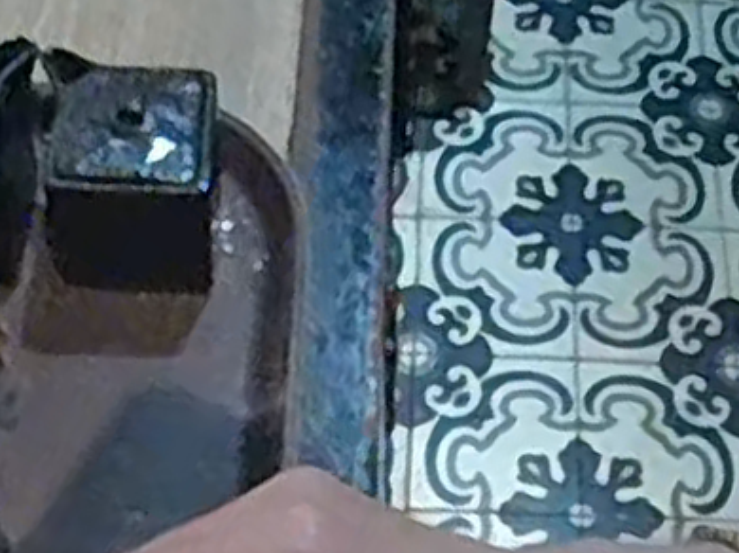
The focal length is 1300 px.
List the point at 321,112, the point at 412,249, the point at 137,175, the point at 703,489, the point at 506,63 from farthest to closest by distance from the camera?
the point at 506,63, the point at 412,249, the point at 703,489, the point at 321,112, the point at 137,175

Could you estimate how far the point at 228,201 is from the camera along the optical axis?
523 mm

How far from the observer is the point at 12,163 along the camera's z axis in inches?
19.58

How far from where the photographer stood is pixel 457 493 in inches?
60.42

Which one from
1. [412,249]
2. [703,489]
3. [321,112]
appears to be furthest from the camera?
[412,249]

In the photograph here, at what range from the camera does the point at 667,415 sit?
5.181 feet

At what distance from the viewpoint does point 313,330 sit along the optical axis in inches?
19.54

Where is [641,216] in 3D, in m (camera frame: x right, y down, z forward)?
(0.371, -0.081, 1.748)

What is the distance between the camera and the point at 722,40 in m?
1.897

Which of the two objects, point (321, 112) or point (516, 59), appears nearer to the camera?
point (321, 112)

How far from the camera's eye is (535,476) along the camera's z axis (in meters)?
1.546

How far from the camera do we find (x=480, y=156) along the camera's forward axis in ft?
5.832

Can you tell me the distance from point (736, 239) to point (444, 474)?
0.529m

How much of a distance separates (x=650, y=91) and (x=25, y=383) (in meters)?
1.497

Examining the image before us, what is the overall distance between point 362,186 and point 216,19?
0.369 ft

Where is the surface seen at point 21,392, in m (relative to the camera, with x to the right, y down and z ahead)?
(-0.124, 0.042, 0.476)

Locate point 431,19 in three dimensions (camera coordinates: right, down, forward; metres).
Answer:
(0.085, -0.353, 1.774)

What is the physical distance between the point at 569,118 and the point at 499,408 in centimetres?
47.0

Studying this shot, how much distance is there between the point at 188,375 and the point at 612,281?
1.259m

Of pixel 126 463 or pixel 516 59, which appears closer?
pixel 126 463

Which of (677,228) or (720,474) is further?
(677,228)

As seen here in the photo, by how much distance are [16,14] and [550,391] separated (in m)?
1.125

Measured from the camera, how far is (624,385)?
63.15 inches
